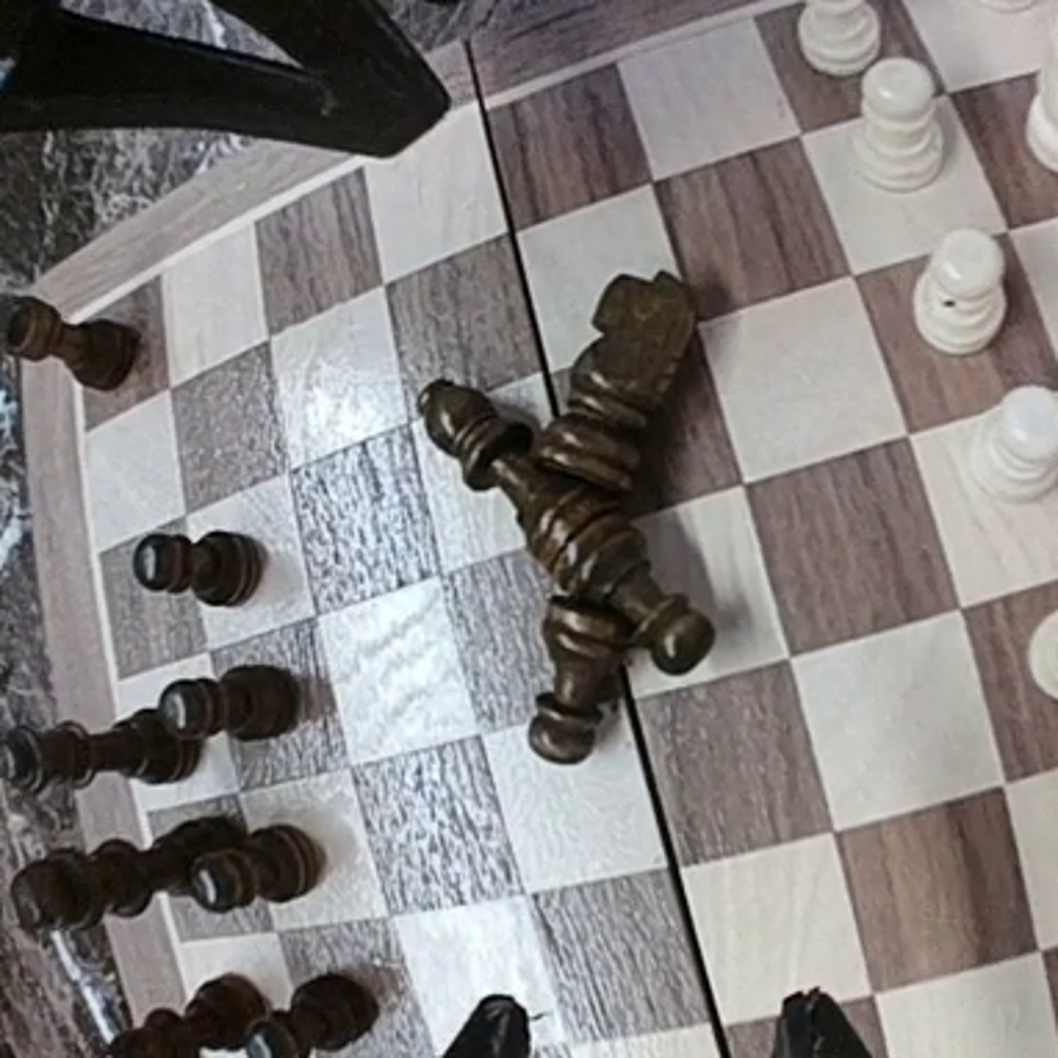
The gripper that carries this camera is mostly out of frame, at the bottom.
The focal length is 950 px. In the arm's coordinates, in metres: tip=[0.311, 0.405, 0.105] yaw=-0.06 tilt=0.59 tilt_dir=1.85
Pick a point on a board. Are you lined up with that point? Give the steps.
Board: pixel (826, 810)
Going straight down, the gripper lands at: (736, 895)
Offset right in the image ≈ 0.015 m
Offset up in the image ≈ 0.015 m
Image right, in the arm's axes = (cos(yaw), sin(yaw)) = (cos(-0.06), sin(-0.06)) = (0.998, -0.060)
Image up, in the arm's axes = (-sin(yaw), cos(yaw)) = (0.060, 0.998)
Move = offset right · image right + offset up · image up = 0.015 · (0.998, -0.060) + 0.015 · (0.060, 0.998) = (0.016, 0.014) m
Goal = tip + move = (0.311, 0.405) + (0.016, 0.014) = (0.327, 0.419) m
Length of the move = √(0.016² + 0.014²) = 0.021 m
Lined up (within 0.02 m)? 0.021 ≥ 0.02, so no
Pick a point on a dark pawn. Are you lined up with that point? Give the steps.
Dark pawn: pixel (217, 566)
Going straight down, the gripper lands at: (736, 895)
Offset right in the image ≈ -0.102 m
Offset up in the image ≈ 0.059 m
Image right, in the arm's axes = (cos(yaw), sin(yaw)) = (cos(-0.06), sin(-0.06)) = (0.998, -0.060)
Image up, in the arm's axes = (-sin(yaw), cos(yaw)) = (0.060, 0.998)
Move = offset right · image right + offset up · image up = -0.102 · (0.998, -0.060) + 0.059 · (0.060, 0.998) = (-0.098, 0.065) m
Goal = tip + move = (0.311, 0.405) + (-0.098, 0.065) = (0.213, 0.470) m
Length of the move = √((-0.098)² + 0.065²) = 0.118 m
Lined up (within 0.02 m)? 0.118 ≥ 0.02, so no
